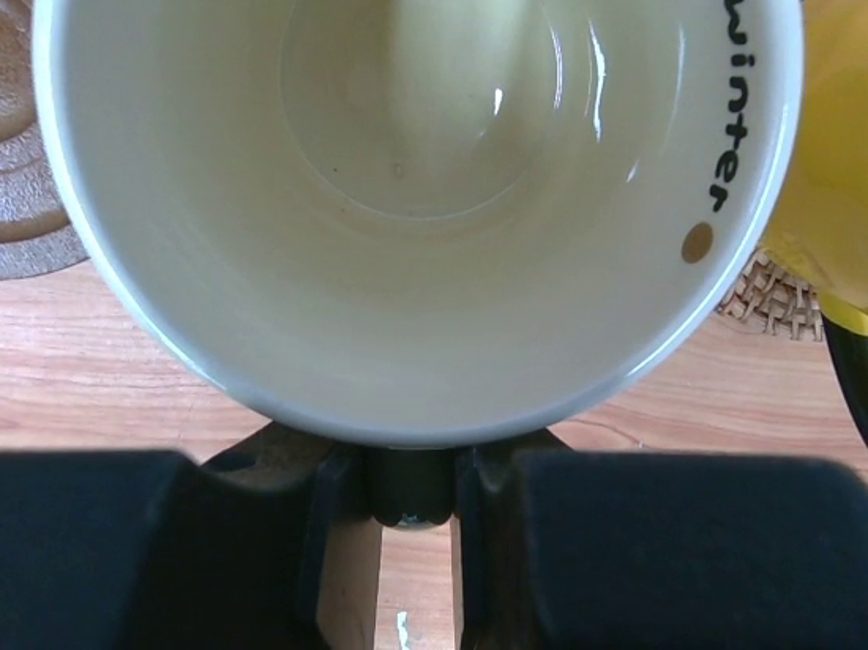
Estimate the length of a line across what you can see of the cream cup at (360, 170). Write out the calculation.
Actual size ≈ 8.5 cm
Opposite edges: (52, 170), (785, 170)
Apparent size = 785 − 52 = 733 px
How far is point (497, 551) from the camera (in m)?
0.041
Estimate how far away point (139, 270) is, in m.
0.073
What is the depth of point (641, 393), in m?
0.194
